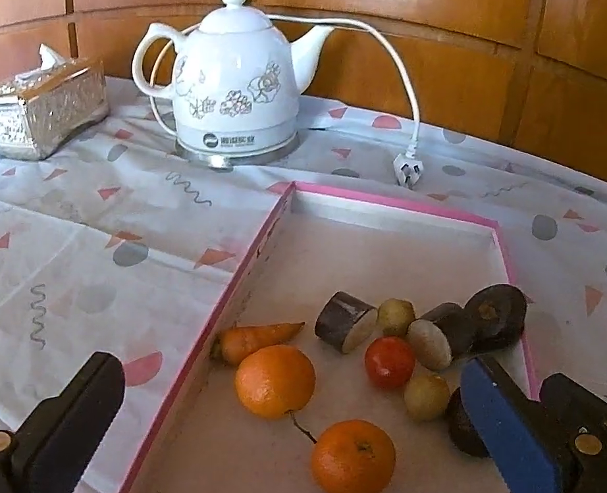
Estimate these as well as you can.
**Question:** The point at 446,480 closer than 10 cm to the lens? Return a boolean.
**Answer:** false

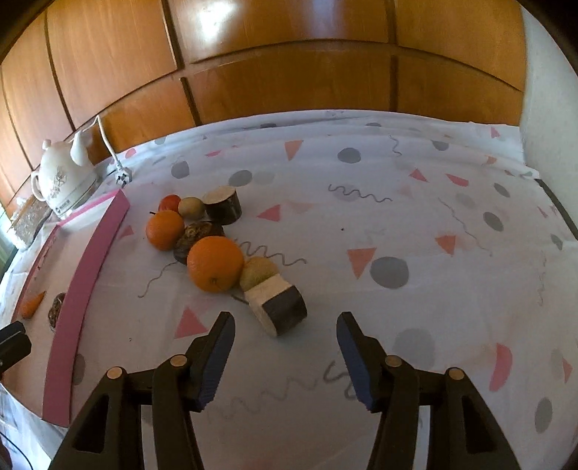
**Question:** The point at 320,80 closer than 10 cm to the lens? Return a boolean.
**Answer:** false

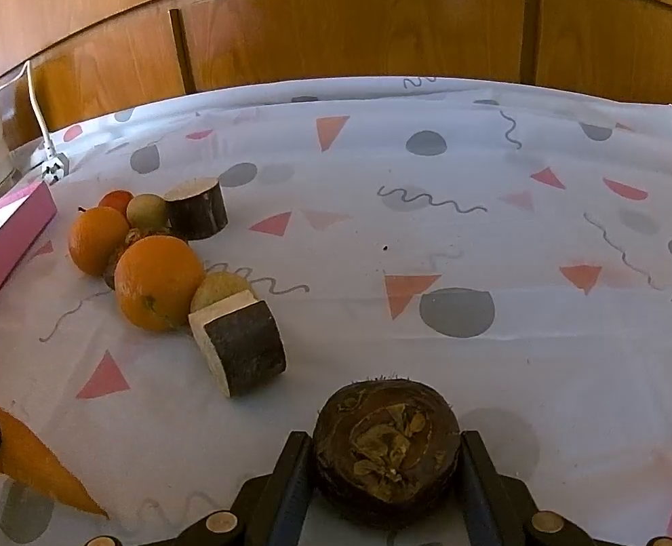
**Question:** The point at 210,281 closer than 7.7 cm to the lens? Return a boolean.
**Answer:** false

